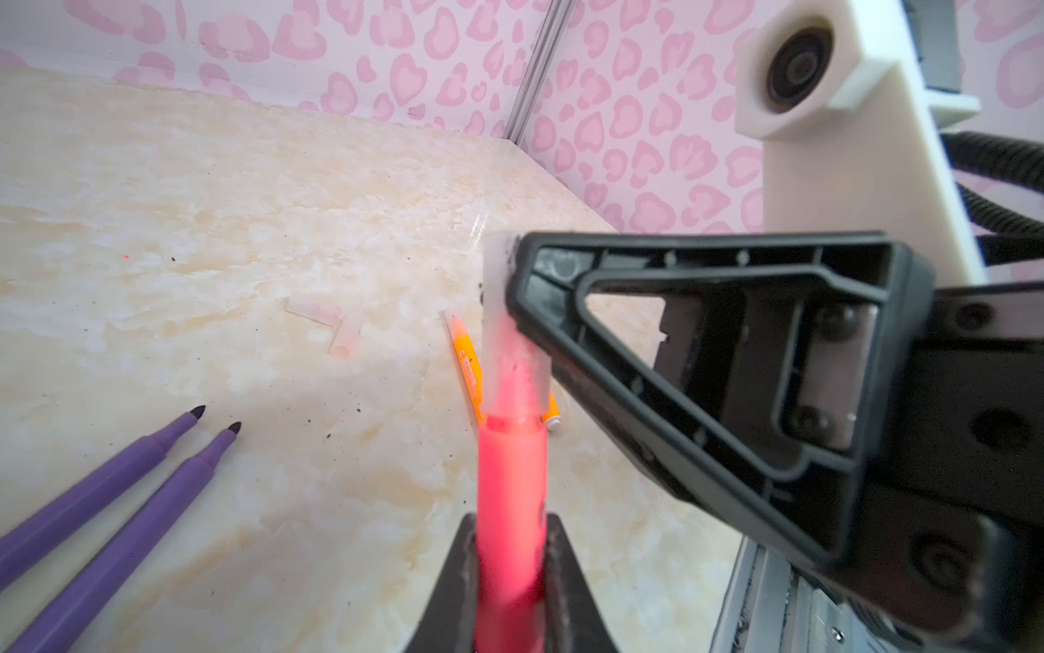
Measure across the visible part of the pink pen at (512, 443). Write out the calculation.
Actual size ~ 1.3 cm
Endpoints: (478, 442), (546, 444)
Size in pixels = sqrt((546 - 478)**2 + (444 - 442)**2) = 68 px
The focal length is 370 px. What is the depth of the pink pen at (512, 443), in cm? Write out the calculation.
Distance = focal length * actual size / size in pixels = 370 * 1.3 / 68 = 7.1 cm
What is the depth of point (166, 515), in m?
0.166
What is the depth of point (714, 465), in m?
0.071
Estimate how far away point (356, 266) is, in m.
0.343
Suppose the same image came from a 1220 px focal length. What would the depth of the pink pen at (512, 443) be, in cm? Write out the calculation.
Distance = focal length * actual size / size in pixels = 1220 * 1.3 / 68 = 23.3 cm
